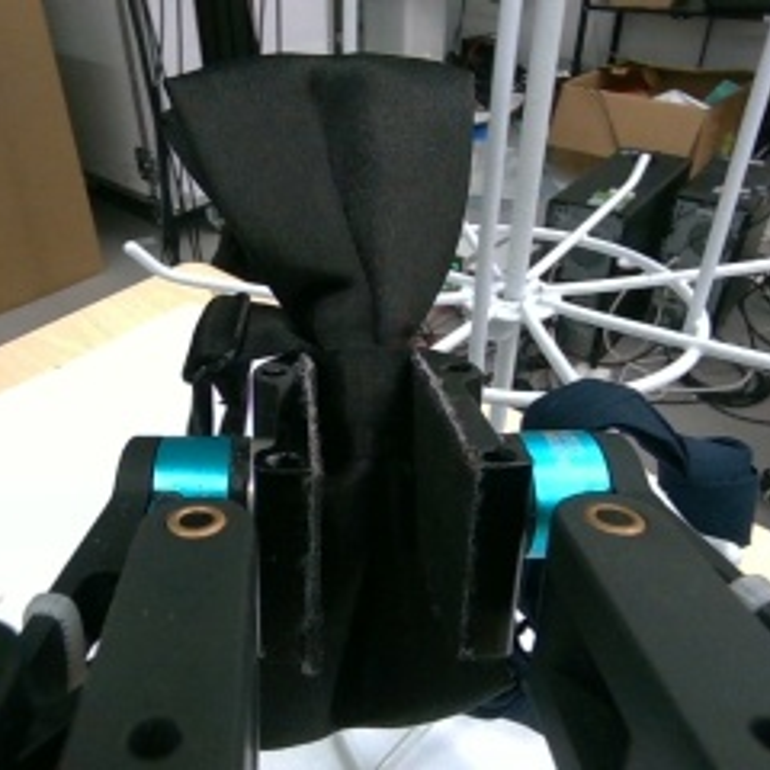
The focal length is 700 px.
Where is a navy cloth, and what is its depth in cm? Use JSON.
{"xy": [707, 473], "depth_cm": 14.9}
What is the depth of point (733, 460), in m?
0.151
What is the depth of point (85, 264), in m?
2.108
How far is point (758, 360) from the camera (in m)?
0.158
